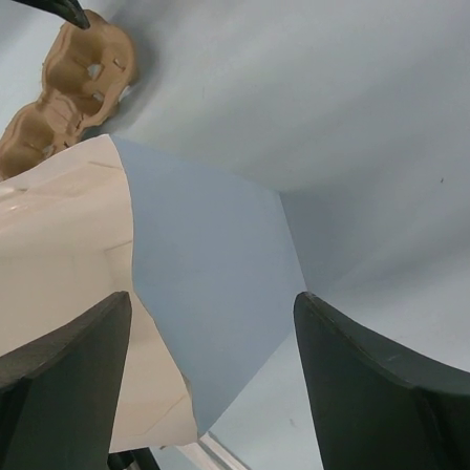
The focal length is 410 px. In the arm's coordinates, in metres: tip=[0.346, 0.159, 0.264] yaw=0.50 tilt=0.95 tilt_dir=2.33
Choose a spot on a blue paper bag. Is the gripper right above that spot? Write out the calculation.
Blue paper bag: at (198, 272)
Where the gripper would land: (302, 275)
Gap right in the image ~ -0.016 m
Gap up in the image ~ 0.009 m
Image right, in the arm's axes = (cos(yaw), sin(yaw)) = (cos(0.50), sin(0.50)) = (0.878, 0.479)
Image up, in the arm's axes = (-sin(yaw), cos(yaw)) = (-0.479, 0.878)
Move = gap right * image right + gap up * image up = -0.016 * (0.878, 0.479) + 0.009 * (-0.479, 0.878) = (-0.018, 0.000) m
Target = tip + move = (0.346, 0.159) + (-0.018, 0.000) = (0.328, 0.159) m
Distance to move = sqrt((-0.018)**2 + 0.000**2) = 0.018 m
Lined up (within 0.02 m)? 0.018 < 0.02, so yes
